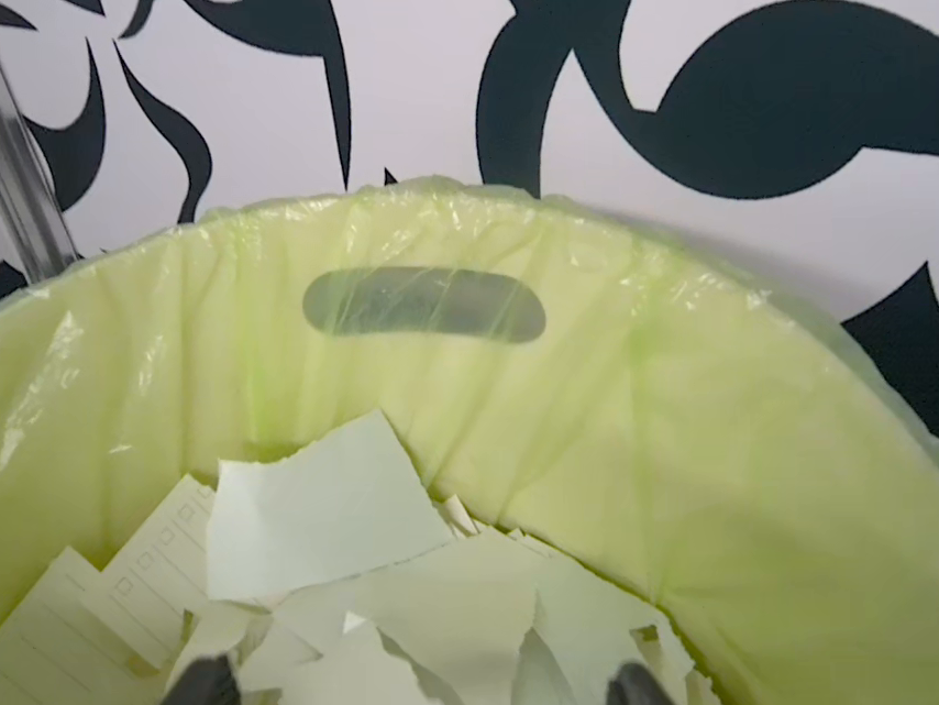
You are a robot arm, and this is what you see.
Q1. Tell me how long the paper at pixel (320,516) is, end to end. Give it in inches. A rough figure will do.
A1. around 3 in

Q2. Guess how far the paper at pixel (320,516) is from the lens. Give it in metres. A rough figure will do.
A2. around 0.27 m

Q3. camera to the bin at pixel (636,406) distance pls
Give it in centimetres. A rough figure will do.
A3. around 24 cm

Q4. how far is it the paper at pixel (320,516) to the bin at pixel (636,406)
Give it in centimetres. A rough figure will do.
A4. around 12 cm

